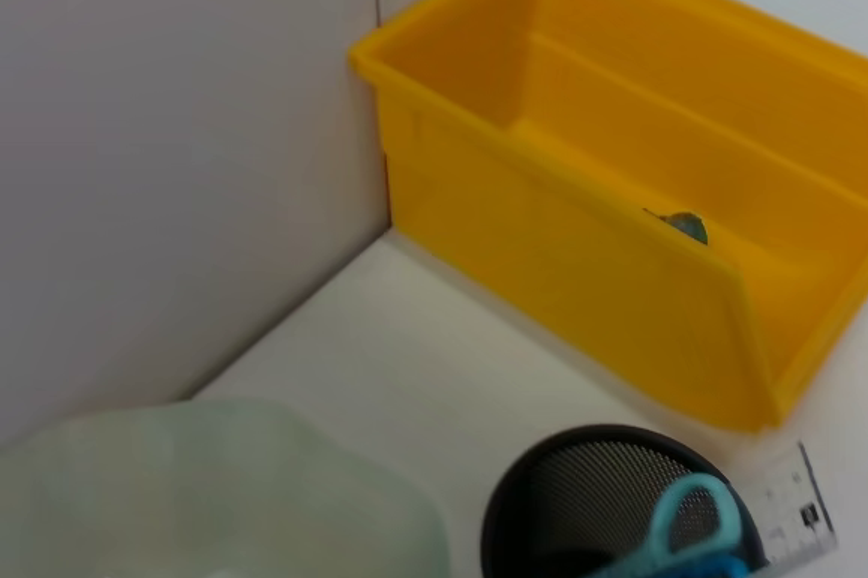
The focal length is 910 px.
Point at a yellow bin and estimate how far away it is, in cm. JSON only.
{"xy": [571, 92], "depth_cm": 48.7}
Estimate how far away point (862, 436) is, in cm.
41.0
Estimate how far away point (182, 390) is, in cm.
40.3
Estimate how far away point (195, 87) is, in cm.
31.6
